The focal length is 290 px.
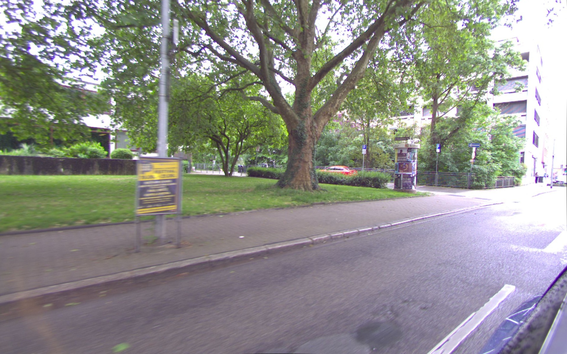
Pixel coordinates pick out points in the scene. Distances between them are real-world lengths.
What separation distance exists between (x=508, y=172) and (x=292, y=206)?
28678 millimetres

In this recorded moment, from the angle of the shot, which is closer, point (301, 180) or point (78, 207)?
point (78, 207)

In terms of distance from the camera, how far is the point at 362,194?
13.4 meters

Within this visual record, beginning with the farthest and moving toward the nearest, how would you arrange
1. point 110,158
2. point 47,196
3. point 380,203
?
point 110,158 → point 380,203 → point 47,196

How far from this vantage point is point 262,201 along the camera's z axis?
32.9 feet

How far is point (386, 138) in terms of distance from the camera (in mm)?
37910

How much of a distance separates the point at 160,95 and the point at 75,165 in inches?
841

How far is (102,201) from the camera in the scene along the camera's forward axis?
28.8ft

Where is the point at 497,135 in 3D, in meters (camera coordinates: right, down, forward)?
(22.65, -3.85, 30.52)

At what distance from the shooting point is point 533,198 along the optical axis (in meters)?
18.3

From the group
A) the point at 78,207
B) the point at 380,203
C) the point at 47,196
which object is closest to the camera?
the point at 78,207

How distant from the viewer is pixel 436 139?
26258 millimetres

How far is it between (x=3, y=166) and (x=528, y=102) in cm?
5461

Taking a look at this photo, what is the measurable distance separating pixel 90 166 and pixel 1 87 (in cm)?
1047

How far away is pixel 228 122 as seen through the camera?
25.7 m

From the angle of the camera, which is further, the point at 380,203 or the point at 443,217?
the point at 380,203

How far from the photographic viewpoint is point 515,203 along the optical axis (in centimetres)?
1494

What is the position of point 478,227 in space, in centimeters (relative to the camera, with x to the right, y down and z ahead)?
(550, 142, 810)

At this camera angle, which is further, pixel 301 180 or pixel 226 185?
pixel 226 185

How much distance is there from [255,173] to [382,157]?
1587cm

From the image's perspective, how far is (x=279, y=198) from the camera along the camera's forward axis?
1059cm

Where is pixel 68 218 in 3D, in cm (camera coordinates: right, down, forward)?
(-455, 93, 633)

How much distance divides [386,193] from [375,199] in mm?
1488
